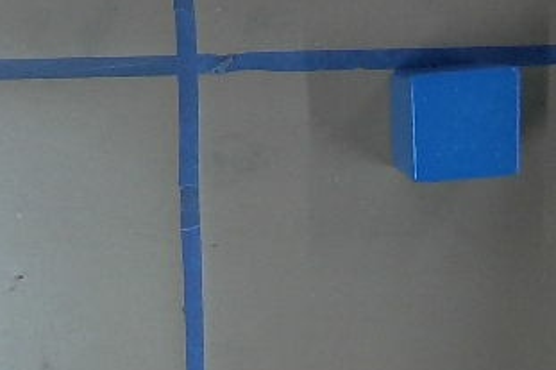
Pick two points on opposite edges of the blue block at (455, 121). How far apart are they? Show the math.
Physical size ≈ 4.9 cm
Edge pixels: (454, 70), (458, 179)
Size in pixels = √((458 - 454)² + (179 - 70)²) = 109 px
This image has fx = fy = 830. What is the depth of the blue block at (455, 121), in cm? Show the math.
Distance = focal length × physical size / size in pixels = 830 × 4.9 / 109 = 37.3 cm
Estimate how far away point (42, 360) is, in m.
0.462
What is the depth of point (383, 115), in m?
0.425
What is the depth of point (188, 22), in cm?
41.4
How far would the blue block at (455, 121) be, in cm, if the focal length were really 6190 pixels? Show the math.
Distance = focal length × physical size / size in pixels = 6190 × 4.9 / 109 = 278.3 cm
